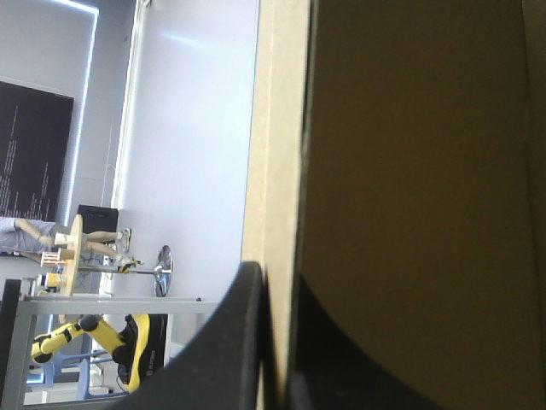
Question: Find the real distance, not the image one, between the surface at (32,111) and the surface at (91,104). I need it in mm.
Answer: 422 millimetres

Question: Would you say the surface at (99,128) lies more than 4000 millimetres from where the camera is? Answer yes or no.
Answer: No

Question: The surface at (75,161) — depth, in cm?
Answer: 335.9 centimetres

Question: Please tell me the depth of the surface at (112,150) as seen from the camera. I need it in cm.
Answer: 350.1 centimetres

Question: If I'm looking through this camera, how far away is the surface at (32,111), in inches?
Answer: 127.6 inches

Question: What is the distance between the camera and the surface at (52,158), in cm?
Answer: 327.7 centimetres

